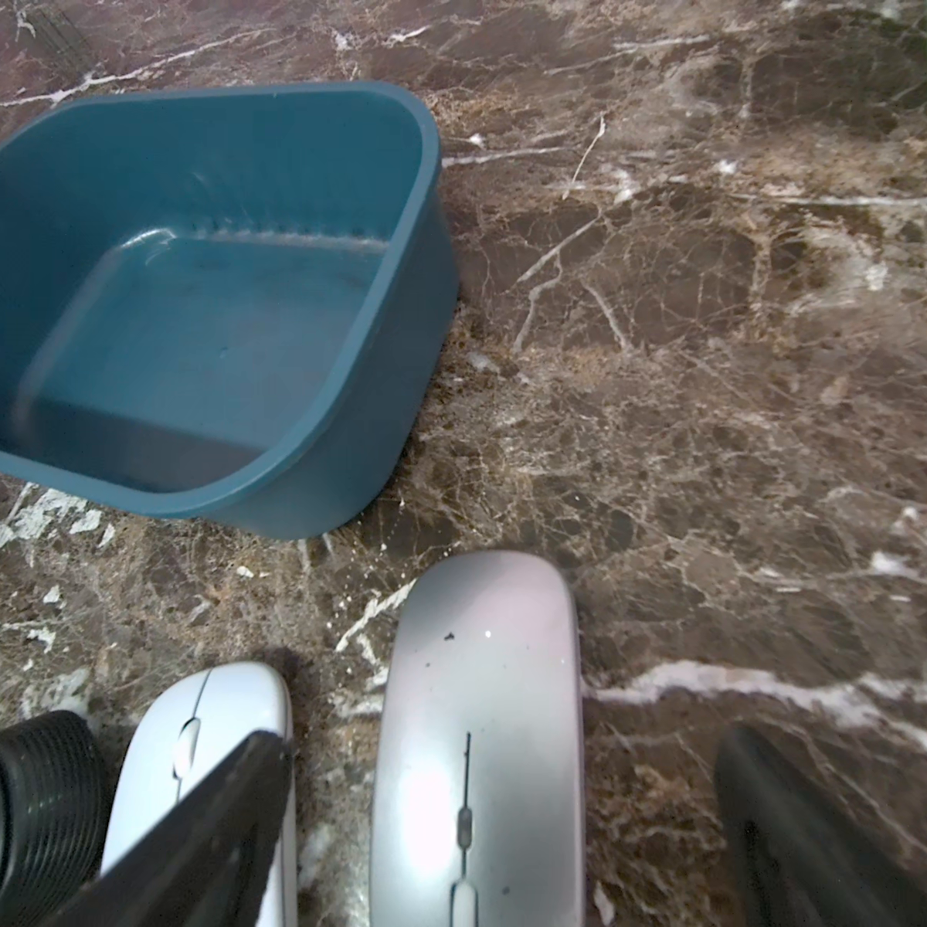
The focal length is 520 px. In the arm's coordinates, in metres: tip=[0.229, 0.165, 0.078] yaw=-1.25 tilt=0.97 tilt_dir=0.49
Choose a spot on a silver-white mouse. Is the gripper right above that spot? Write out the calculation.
Silver-white mouse: pixel (477, 813)
Going straight down, the gripper lands at: (539, 760)
Gap right in the image ≈ -0.016 m
Gap up in the image ≈ -0.011 m
Image right, in the arm's axes = (cos(yaw), sin(yaw)) = (cos(-1.25), sin(-1.25)) = (0.315, -0.949)
Image up, in the arm's axes = (-sin(yaw), cos(yaw)) = (0.949, 0.315)
Move = gap right · image right + gap up · image up = -0.016 · (0.315, -0.949) + (-0.011) · (0.949, 0.315) = (-0.015, 0.012) m
Target = tip + move = (0.229, 0.165) + (-0.015, 0.012) = (0.214, 0.177) m
Length of the move = √((-0.015)² + 0.012²) = 0.019 m
Lined up (within 0.02 m)? 0.019 < 0.02, so yes
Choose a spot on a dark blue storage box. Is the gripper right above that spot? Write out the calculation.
Dark blue storage box: pixel (157, 326)
Going straight down, the gripper lands at: (539, 760)
Gap right in the image ≈ -0.195 m
Gap up in the image ≈ 0.183 m
Image right, in the arm's axes = (cos(yaw), sin(yaw)) = (cos(-1.25), sin(-1.25)) = (0.315, -0.949)
Image up, in the arm's axes = (-sin(yaw), cos(yaw)) = (0.949, 0.315)
Move = gap right · image right + gap up · image up = -0.195 · (0.315, -0.949) + 0.183 · (0.949, 0.315) = (0.112, 0.243) m
Target = tip + move = (0.229, 0.165) + (0.112, 0.243) = (0.341, 0.408) m
Length of the move = √(0.112² + 0.243²) = 0.268 m
Lined up (within 0.02 m)? 0.268 ≥ 0.02, so no
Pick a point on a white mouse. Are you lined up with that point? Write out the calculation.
White mouse: pixel (224, 703)
Going straight down, the gripper lands at: (539, 760)
Gap right in the image ≈ -0.101 m
Gap up in the image ≈ 0.014 m
Image right, in the arm's axes = (cos(yaw), sin(yaw)) = (cos(-1.25), sin(-1.25)) = (0.315, -0.949)
Image up, in the arm's axes = (-sin(yaw), cos(yaw)) = (0.949, 0.315)
Move = gap right · image right + gap up · image up = -0.101 · (0.315, -0.949) + 0.014 · (0.949, 0.315) = (-0.019, 0.100) m
Target = tip + move = (0.229, 0.165) + (-0.019, 0.100) = (0.210, 0.265) m
Length of the move = √((-0.019)² + 0.100²) = 0.102 m
Lined up (within 0.02 m)? 0.102 ≥ 0.02, so no
